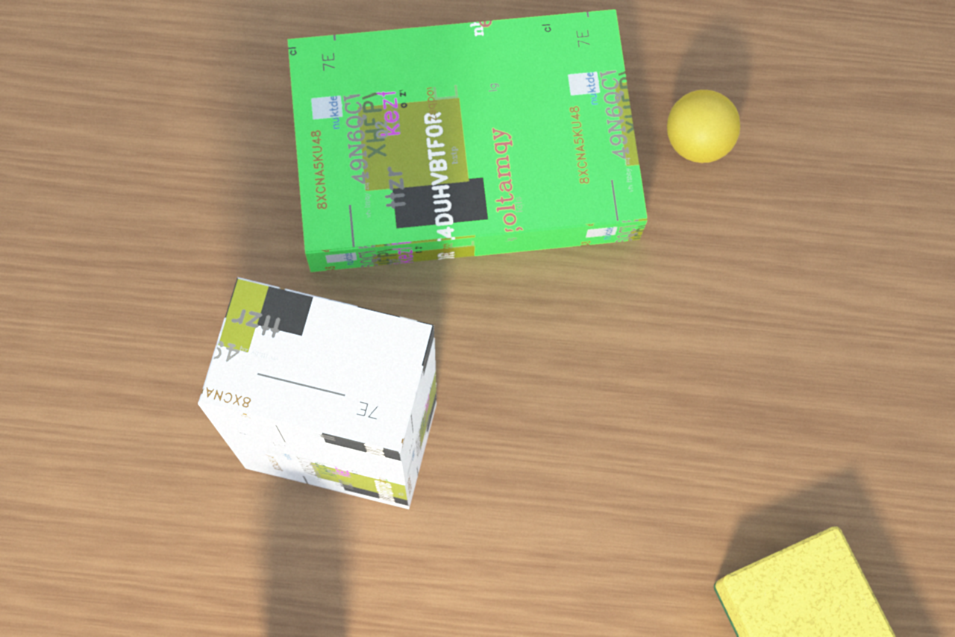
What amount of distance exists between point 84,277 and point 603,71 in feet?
1.07

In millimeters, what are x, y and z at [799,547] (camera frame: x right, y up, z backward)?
(172, -122, -784)

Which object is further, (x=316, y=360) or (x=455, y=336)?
(x=455, y=336)

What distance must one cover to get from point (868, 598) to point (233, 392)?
1.167 feet

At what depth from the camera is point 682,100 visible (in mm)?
857

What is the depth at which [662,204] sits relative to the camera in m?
0.87

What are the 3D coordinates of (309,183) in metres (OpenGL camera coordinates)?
(-0.096, 0.077, -0.837)

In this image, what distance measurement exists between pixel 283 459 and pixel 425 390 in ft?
0.29

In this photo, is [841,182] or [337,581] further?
[841,182]

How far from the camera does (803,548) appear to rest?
784 mm

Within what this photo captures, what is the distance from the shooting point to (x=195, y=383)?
838 mm

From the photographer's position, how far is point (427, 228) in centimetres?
83.0

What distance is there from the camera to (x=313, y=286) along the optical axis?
85.5 centimetres

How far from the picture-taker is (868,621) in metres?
0.77

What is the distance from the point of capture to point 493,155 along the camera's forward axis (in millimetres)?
844

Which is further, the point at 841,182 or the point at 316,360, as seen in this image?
the point at 841,182

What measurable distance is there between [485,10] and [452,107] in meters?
0.09
